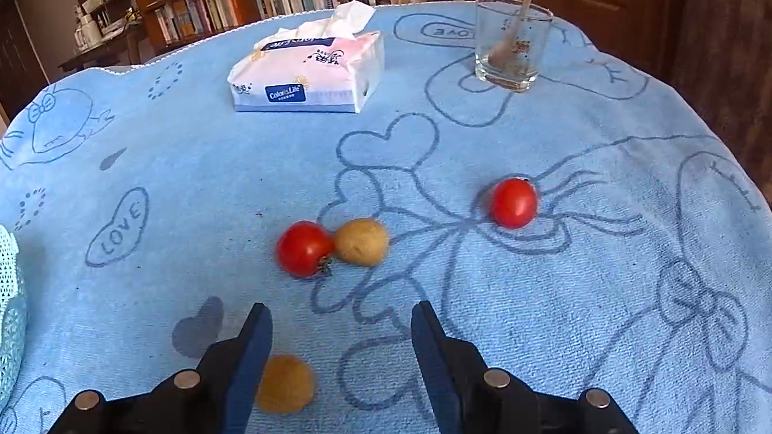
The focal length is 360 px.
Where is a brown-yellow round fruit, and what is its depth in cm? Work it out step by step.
Location: (362, 241)
Edge pixels: (334, 242), (388, 242)
Apparent span = 388 - 334 = 54 px
Real span ~ 2.7 cm
Depth = focal length * real span / apparent span = 360 * 2.7 / 54 = 18.0 cm
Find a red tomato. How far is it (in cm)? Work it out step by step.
Location: (304, 246)
Edge pixels: (286, 270), (321, 227)
Apparent span = sqrt((321 - 286)**2 + (270 - 227)**2) = 55 px
Real span ~ 2.8 cm
Depth = focal length * real span / apparent span = 360 * 2.8 / 55 = 18.3 cm
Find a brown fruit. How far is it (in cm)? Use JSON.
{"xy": [288, 387], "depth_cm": 13.0}
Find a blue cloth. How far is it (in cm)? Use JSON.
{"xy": [138, 181], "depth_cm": 27.8}
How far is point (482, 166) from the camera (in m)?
0.220
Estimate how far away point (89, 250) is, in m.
0.232
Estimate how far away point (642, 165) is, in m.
0.184
